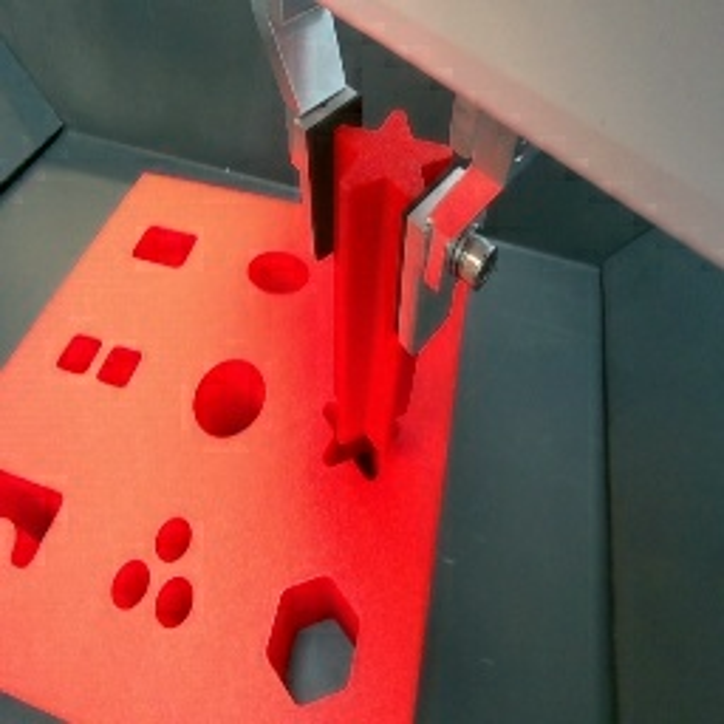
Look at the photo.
(1) Estimate depth: point (x=479, y=595).
Solution: 22.4 cm
(2) point (x=222, y=247) vs point (x=233, y=468), which is further away
Solution: point (x=222, y=247)
(3) Please report the distance between the lens and point (x=482, y=499).
Solution: 24.9 cm
(4) Which of these is closer to the viewer: point (x=699, y=352) or point (x=196, y=688)?
Solution: point (x=196, y=688)
(5) Estimate depth: point (x=287, y=637).
Solution: 19.7 cm
(6) Taking depth into account, what's the distance between point (x=222, y=247) and point (x=287, y=637)?
Solution: 17.2 cm
(7) For the log: distance between point (x=699, y=352) and point (x=482, y=499)?
Solution: 13.4 cm
(8) What is the true 3D distance from point (x=479, y=595) to point (x=196, y=688)?
Solution: 13.8 cm
